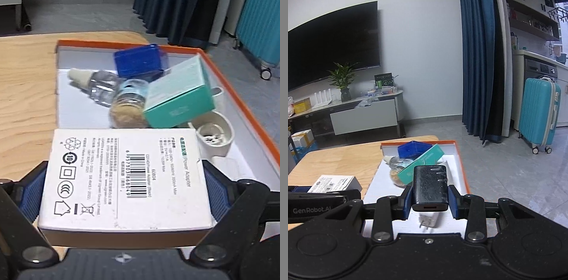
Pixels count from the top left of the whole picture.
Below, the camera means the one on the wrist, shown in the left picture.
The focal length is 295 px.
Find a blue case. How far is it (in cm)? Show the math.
Location: (139, 64)
Endpoints: (138, 46), (143, 76)
Apparent size = √((143 - 138)² + (76 - 46)²) = 30 px
True size ≈ 3.8 cm
Depth = focal length · true size / apparent size = 295 · 3.8 / 30 = 37.4 cm
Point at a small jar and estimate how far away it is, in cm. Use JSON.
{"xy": [129, 108], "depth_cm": 32.8}
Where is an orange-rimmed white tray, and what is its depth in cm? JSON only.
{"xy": [252, 118], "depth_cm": 34.3}
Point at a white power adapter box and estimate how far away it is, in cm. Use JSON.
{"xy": [127, 177], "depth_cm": 12.9}
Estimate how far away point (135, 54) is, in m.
0.36
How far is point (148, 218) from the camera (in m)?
0.11
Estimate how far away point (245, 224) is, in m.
0.07
